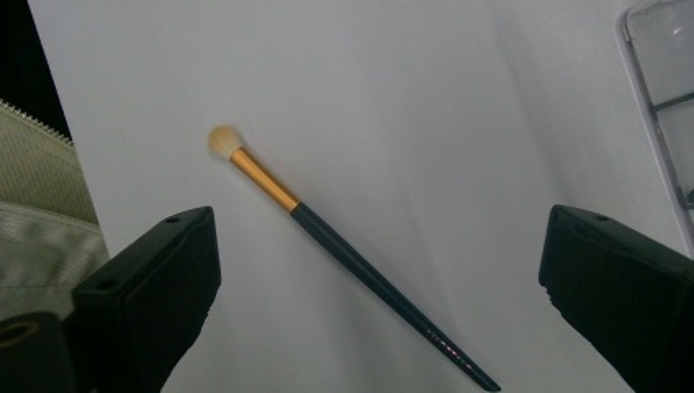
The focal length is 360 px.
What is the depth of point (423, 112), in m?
0.149
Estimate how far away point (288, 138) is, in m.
0.151
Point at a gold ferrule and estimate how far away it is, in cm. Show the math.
Pixel: (241, 159)
Edges: (234, 151), (295, 206)
Size in pixels = √((295 - 234)² + (206 - 151)²) = 82 px
True size ≈ 3.3 cm
Distance from the camera = focal length × true size / size in pixels = 360 × 3.3 / 82 = 14.5 cm
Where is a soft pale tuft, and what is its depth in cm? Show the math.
Pixel: (225, 143)
Edges: (213, 149), (234, 131)
Size in pixels = √((234 - 213)² + (149 - 131)²) = 28 px
True size ≈ 1.1 cm
Distance from the camera = focal length × true size / size in pixels = 360 × 1.1 / 28 = 14.1 cm
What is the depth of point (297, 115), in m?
0.151
